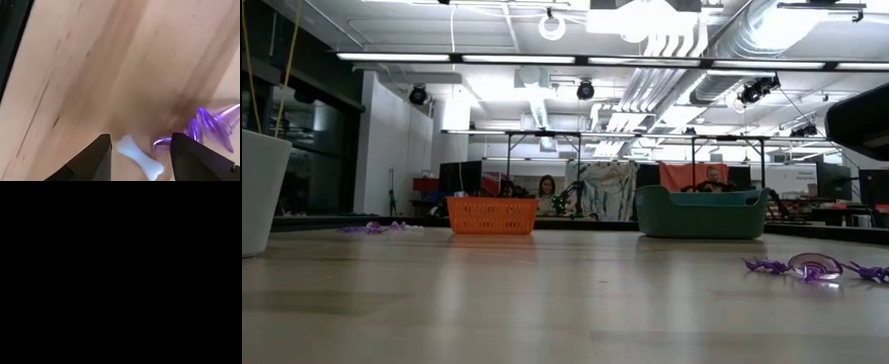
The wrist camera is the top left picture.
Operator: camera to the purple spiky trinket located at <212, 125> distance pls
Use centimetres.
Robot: 11.0
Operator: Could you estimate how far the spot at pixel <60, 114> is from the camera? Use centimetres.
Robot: 12.1
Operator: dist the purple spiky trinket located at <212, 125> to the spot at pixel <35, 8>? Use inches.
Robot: 3.9
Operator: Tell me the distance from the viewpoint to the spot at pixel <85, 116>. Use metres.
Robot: 0.119
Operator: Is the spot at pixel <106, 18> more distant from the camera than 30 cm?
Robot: no
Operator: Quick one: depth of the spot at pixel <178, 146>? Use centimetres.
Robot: 9.4
